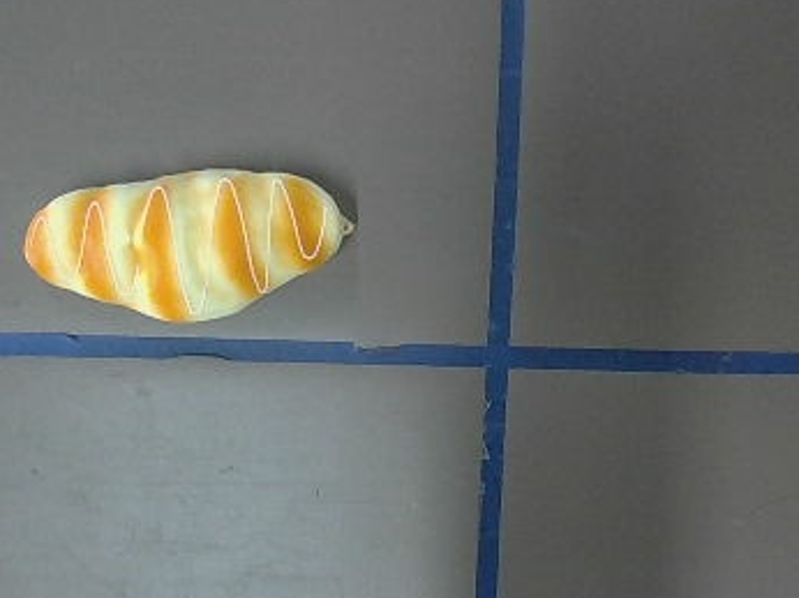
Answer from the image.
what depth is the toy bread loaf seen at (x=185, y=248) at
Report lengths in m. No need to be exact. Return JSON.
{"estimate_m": 0.44}

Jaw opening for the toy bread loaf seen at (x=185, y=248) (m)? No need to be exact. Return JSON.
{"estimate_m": 0.06}

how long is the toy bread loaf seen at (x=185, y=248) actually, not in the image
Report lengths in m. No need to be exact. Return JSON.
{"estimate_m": 0.13}

